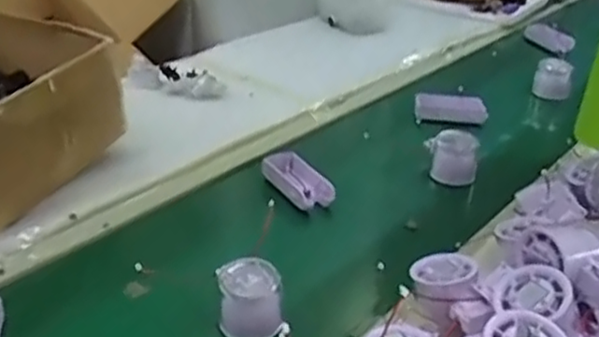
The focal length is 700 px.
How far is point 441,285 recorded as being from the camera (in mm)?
594

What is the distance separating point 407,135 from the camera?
96.8 cm

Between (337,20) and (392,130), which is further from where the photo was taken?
(337,20)

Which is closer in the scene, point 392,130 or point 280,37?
point 392,130

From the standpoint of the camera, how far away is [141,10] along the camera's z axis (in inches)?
52.01

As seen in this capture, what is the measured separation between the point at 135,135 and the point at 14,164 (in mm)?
389

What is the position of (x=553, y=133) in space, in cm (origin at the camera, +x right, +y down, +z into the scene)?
(42.8, -5.9, 118.5)

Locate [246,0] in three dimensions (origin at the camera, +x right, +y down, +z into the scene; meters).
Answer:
(-0.108, -0.340, 1.434)

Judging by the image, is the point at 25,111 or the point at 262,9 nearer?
the point at 25,111

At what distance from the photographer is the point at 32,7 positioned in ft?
4.64

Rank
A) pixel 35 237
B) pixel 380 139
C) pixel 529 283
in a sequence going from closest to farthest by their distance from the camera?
pixel 529 283 → pixel 35 237 → pixel 380 139

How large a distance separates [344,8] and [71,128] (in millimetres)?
783

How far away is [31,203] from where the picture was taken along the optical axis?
2.536 ft

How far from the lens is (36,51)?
3.025 feet

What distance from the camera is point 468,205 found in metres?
0.94

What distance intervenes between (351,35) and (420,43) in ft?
0.48

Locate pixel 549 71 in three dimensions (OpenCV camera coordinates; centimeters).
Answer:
(40.5, -15.6, 114.1)

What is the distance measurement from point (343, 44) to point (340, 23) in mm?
44

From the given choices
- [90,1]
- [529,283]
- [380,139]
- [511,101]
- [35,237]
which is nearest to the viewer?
[529,283]

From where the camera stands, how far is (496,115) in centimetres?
125.0

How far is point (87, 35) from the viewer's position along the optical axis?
88.4cm

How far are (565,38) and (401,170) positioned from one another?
0.60 m

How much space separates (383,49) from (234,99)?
472 mm
